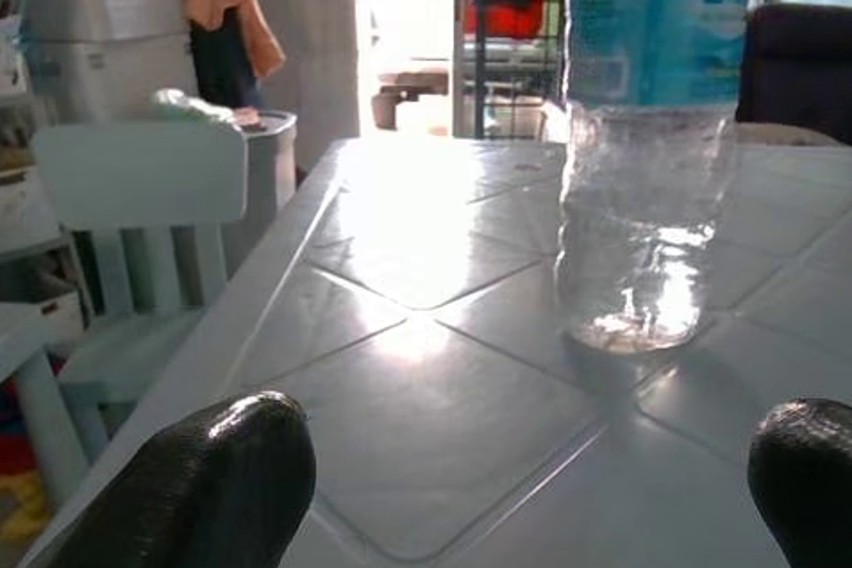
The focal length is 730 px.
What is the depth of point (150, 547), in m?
0.06
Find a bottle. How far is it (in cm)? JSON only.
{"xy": [656, 31], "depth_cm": 24.8}
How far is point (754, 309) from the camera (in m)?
0.35
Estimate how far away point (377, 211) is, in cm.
49.4
